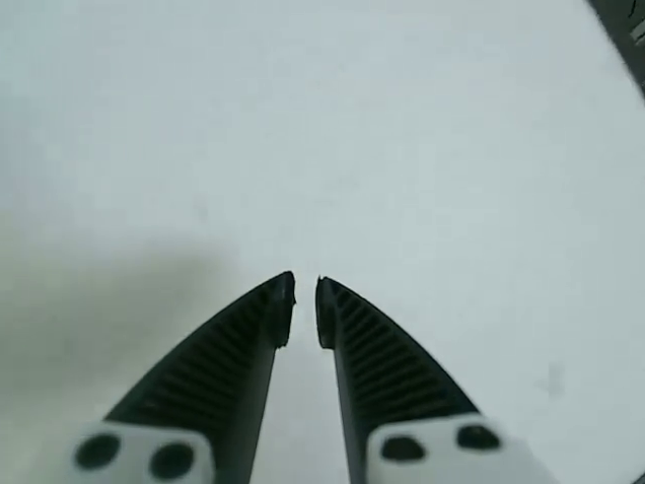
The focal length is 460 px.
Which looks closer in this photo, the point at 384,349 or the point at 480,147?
the point at 384,349

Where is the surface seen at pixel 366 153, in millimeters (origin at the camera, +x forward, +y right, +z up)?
(200, 19, 39)

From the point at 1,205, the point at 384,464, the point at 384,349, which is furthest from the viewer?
the point at 1,205

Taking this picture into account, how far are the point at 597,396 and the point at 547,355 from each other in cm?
3.6

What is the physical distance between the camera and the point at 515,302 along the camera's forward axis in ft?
0.713

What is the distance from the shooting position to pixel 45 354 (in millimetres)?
179

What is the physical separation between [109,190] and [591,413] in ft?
0.811

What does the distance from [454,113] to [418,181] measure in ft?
0.115

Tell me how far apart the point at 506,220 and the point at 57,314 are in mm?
195

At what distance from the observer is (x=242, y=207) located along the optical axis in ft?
0.626

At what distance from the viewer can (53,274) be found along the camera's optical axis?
178mm

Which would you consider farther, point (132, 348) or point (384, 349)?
point (132, 348)

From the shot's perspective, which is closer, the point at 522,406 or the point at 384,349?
the point at 384,349

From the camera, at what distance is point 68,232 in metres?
0.179

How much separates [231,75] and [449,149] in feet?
0.329

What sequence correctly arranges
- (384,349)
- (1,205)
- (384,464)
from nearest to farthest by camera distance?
(384,464) → (384,349) → (1,205)

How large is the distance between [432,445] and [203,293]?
0.132 metres

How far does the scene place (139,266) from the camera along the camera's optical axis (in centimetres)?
18.4

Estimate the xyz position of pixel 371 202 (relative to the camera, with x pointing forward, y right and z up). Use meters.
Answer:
(0.202, 0.022, 0.018)

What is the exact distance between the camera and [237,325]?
11.2 centimetres

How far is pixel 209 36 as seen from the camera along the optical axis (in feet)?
0.614

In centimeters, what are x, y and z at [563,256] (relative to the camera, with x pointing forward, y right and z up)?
(21.8, 11.6, -0.7)

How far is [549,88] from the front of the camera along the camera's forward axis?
0.706ft
